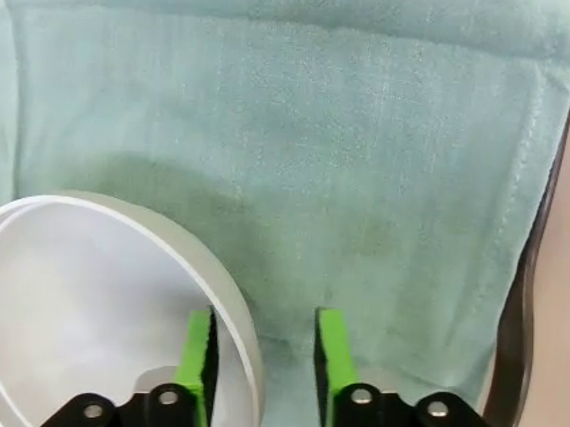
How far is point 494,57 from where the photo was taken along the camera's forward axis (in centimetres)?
12.7

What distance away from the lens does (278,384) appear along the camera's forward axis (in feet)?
0.585

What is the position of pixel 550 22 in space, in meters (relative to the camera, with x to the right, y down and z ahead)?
(0.074, -0.052, 0.116)

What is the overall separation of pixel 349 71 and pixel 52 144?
0.392 feet

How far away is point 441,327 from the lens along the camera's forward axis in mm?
155

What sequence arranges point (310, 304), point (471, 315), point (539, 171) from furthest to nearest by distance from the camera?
point (310, 304)
point (471, 315)
point (539, 171)

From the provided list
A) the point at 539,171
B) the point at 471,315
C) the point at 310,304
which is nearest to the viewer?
the point at 539,171

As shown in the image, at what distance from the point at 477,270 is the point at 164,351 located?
11.2 cm

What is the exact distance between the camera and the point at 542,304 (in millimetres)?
161

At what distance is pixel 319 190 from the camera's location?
158 millimetres

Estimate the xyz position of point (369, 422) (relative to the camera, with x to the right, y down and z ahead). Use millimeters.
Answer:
(18, 44, 97)

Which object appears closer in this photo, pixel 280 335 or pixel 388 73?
pixel 388 73

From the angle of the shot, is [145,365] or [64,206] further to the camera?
[145,365]

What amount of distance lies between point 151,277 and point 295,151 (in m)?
0.066

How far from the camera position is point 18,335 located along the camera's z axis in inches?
6.40

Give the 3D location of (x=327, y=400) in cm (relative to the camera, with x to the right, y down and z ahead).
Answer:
(1.1, 4.5, 11.2)

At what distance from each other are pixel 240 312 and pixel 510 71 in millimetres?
103

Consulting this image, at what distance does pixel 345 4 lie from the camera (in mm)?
137

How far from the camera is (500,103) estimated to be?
12.9 cm

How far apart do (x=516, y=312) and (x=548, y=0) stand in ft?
0.299

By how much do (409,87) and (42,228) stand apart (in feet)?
0.424

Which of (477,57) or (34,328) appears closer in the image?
(477,57)

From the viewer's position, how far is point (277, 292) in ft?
0.558
